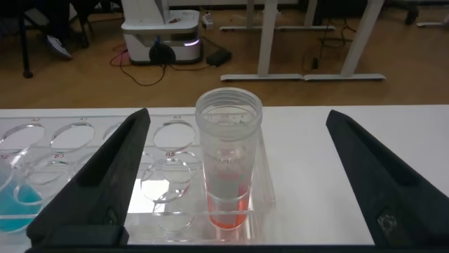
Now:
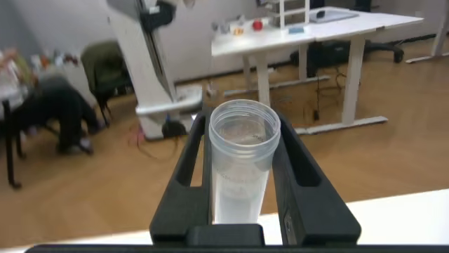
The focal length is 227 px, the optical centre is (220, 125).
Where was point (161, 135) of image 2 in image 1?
[147, 59]
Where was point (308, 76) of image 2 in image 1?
[314, 23]
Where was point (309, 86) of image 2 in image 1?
[313, 33]
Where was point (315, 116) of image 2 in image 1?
[314, 64]
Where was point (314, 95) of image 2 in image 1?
[317, 43]
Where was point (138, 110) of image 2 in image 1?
[124, 26]
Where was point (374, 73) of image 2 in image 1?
[382, 32]
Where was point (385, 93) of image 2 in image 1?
[388, 53]
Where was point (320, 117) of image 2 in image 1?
[319, 66]
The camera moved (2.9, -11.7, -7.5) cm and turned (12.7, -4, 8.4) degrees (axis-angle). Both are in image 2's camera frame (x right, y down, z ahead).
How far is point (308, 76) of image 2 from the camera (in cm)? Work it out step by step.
Match in image 1: (314, 23)
Lens distortion: small
Without the rotation = (314, 23) rotated by (-12.7, 4, -8.4) degrees = (313, 64)
Parallax in y = 64 - 76 = -12 px
Pixels from centre = 64 - 125 = -61 px
Depth = (focal length * move down - pixels from centre * move ahead) / parallax = (227 * (-11.7) - (-61) * (-7.5)) / (-12) = (-2655.9 - 457.5) / (-12) = -3113.4 / (-12) = 259.4 cm
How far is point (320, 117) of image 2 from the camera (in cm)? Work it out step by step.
Match in image 1: (319, 66)
Lens distortion: small
Without the rotation = (319, 66) rotated by (-12.7, 4, -8.4) degrees = (328, 102)
Parallax in y = 102 - 117 = -15 px
Pixels from centre = 102 - 125 = -23 px
Depth = (focal length * move down - pixels from centre * move ahead) / parallax = (227 * (-11.7) - (-23) * (-7.5)) / (-15) = (-2655.9 - 172.5) / (-15) = -2828.4 / (-15) = 188.6 cm
